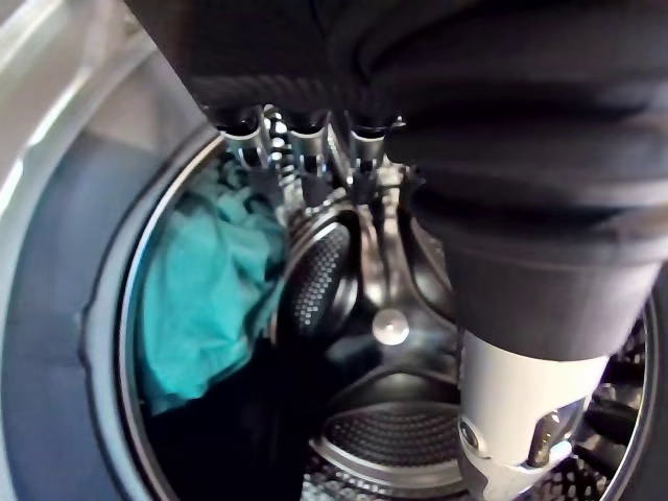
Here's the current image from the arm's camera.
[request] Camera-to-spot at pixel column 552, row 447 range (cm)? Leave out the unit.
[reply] 8.6
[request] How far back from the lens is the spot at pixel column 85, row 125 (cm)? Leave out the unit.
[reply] 15.8
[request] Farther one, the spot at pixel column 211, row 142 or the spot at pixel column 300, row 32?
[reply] spot at pixel column 211, row 142
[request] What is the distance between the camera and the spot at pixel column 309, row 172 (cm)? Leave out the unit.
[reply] 16.5
